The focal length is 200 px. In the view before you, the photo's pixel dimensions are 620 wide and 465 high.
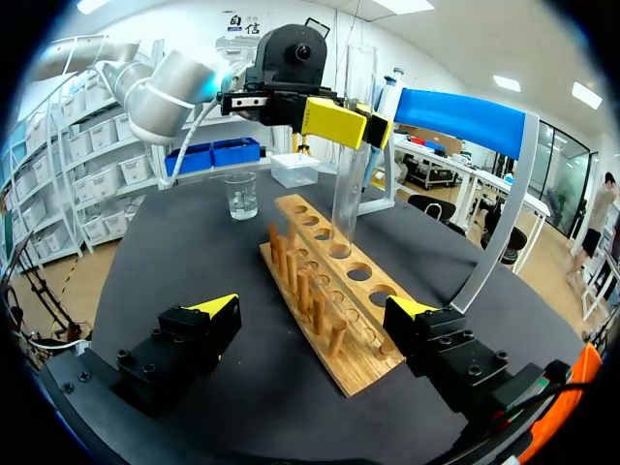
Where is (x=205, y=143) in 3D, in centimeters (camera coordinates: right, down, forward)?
(-113.0, -85.8, 179.7)

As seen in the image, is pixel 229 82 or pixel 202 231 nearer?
pixel 229 82

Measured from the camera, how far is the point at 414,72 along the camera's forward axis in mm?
2544

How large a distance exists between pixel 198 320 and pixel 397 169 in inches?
117.65

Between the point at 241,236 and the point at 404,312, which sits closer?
the point at 404,312

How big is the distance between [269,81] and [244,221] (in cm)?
28.8

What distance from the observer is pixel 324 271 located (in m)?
0.260

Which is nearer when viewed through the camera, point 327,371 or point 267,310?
point 327,371

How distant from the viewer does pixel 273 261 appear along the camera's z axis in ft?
0.892

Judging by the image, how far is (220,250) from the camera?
310 millimetres

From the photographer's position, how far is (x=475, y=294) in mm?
185

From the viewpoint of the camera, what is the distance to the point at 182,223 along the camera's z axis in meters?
0.375

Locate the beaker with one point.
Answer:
[240, 195]

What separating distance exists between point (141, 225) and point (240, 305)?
1.190 feet

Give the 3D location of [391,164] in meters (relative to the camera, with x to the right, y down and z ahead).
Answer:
(0.168, -0.134, 0.407)

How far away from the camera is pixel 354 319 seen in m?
0.200

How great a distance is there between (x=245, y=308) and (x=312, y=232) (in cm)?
12.3

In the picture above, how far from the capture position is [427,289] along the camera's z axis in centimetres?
25.0
